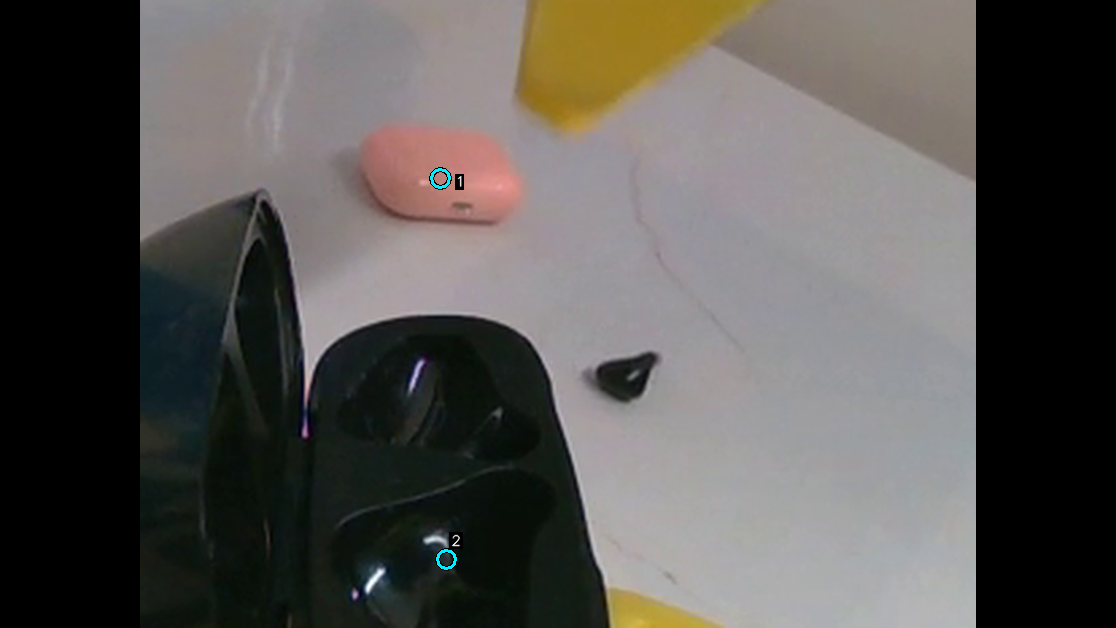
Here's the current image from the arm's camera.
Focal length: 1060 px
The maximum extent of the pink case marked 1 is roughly 6 cm.
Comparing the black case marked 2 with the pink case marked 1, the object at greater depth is the pink case.
